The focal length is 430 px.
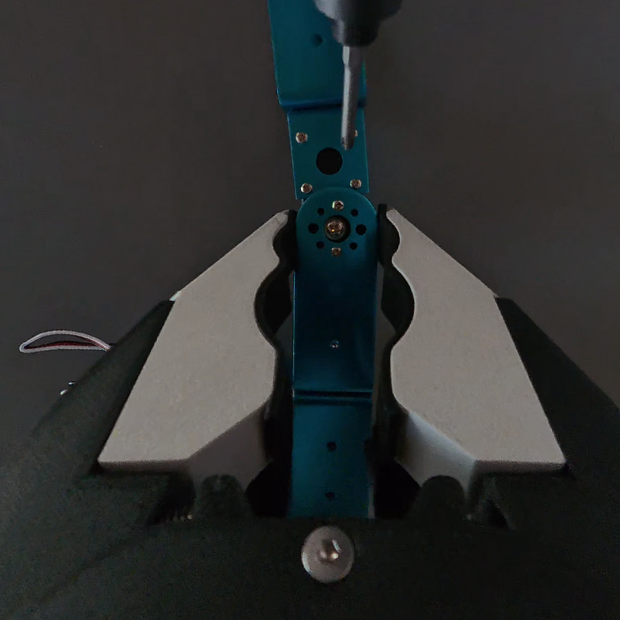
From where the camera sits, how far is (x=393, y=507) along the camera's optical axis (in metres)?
0.172

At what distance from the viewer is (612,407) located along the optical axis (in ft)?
0.230

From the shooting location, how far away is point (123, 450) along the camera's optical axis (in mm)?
71

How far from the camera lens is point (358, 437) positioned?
0.142 m

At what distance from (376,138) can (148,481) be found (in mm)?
156

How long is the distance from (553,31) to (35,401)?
30.0 centimetres

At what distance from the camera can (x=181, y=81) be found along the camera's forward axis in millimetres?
173

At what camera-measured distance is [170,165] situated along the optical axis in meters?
0.188

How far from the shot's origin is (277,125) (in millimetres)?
178

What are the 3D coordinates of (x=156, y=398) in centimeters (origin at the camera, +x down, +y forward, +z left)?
(1.4, 7.8, 2.5)

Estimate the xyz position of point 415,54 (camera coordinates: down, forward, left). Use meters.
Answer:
(-0.105, 0.161, -0.044)

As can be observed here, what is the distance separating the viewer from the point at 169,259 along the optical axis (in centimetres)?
20.7

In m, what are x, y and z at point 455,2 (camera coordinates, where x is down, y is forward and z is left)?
(-0.122, 0.152, -0.058)

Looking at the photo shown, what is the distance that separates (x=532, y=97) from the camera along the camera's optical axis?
0.164 meters

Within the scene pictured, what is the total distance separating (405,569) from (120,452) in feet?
0.144

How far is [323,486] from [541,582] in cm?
10.2

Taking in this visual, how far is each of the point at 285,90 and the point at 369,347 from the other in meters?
0.081
